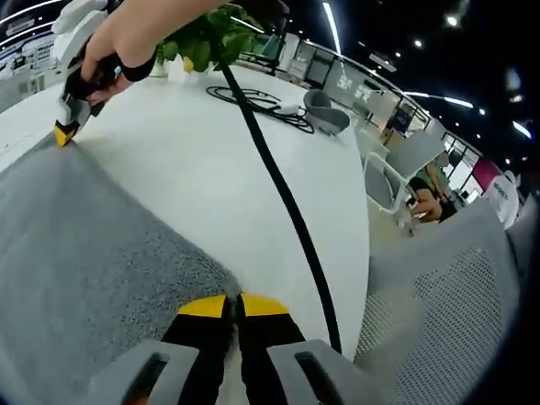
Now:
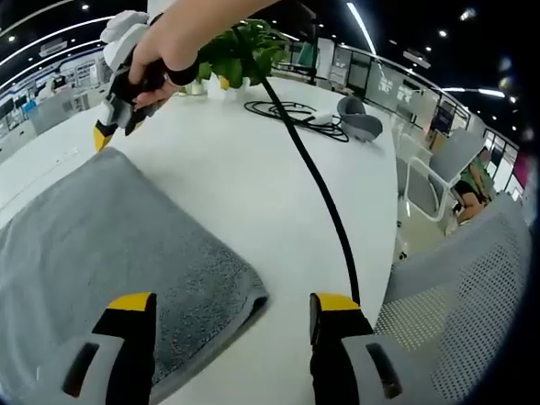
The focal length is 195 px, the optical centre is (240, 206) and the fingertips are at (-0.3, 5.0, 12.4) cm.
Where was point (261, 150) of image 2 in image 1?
[226, 137]
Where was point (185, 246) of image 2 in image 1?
[150, 251]
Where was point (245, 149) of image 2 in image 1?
[210, 135]
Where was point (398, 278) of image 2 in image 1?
[380, 272]
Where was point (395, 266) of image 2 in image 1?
[372, 261]
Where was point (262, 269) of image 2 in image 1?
[233, 270]
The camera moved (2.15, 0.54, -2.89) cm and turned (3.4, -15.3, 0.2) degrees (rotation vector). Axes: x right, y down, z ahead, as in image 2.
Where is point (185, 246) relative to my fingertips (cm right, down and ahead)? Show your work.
Same point in image 1: (150, 251)
Lens distortion: too large to triangulate
Estimated depth ≈ 17.7 cm
Right of the camera ≈ -5.3 cm
Down from the camera ≈ 3.8 cm
Offset = (right, down, depth) - fingertips = (-5.3, 3.8, 17.7) - (-0.3, 5.0, 12.4) = (-5.0, -1.2, 5.3) cm
Is that point where the fingertips would close? no
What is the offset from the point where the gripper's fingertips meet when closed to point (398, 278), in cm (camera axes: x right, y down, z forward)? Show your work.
Same point in image 1: (380, 272)
Lens distortion: too large to triangulate
Estimated depth ≈ 15.2 cm
Right of the camera ≈ 17.5 cm
Down from the camera ≈ 8.0 cm
Offset = (right, down, depth) - fingertips = (17.5, 8.0, 15.2) - (-0.3, 5.0, 12.4) = (17.8, 3.0, 2.8) cm
Is that point where the fingertips would close? no
